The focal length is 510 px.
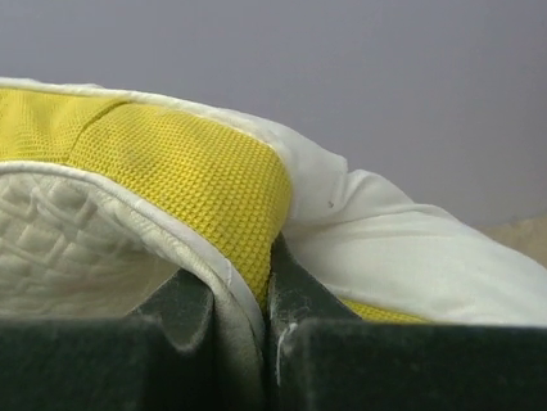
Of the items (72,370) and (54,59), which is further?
(54,59)

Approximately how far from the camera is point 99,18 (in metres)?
0.729

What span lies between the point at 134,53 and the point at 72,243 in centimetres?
70.6

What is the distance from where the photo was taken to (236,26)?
2.356 feet

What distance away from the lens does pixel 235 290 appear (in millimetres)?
92

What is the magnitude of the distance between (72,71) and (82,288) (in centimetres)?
75.1

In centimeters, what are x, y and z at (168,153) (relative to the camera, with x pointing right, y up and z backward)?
(-2.2, 1.1, -10.6)

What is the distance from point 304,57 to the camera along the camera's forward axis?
73.5 cm

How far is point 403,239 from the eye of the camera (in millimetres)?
158

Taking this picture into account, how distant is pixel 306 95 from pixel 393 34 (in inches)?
6.14

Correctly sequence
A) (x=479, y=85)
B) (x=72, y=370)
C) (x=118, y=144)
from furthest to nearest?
(x=479, y=85)
(x=118, y=144)
(x=72, y=370)

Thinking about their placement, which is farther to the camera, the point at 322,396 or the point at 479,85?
the point at 479,85

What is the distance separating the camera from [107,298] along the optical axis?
136 millimetres

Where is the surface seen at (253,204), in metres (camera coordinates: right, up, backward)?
(-0.004, 0.000, -0.106)

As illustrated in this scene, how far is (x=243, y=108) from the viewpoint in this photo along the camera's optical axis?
0.801 m

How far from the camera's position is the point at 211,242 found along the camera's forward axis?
0.096 m

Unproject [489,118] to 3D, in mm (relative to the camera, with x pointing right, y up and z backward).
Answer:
(318, 128, -750)

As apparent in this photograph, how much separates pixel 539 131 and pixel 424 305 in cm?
71.3

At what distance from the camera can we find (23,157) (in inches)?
4.42

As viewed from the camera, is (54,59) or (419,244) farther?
(54,59)

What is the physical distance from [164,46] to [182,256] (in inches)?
28.22

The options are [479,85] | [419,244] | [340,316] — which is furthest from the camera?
[479,85]

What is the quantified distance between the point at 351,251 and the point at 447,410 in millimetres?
125
